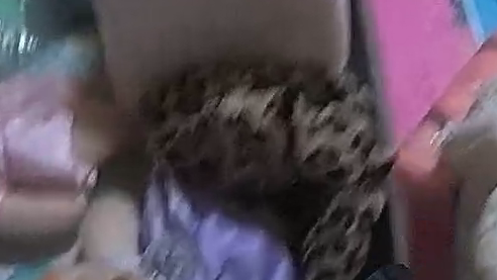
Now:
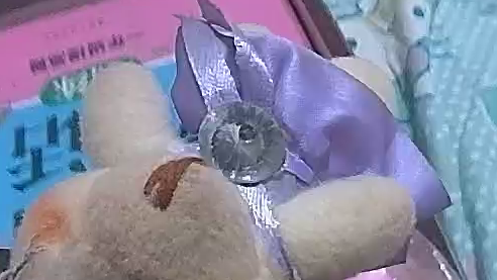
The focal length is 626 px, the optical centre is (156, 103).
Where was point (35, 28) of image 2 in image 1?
out of view
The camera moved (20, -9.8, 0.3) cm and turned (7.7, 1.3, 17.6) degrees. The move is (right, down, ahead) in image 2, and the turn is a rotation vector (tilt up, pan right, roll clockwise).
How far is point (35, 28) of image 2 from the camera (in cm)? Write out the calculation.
Match in image 1: out of view, so can't triangulate
Depth by eye: about 33.7 cm
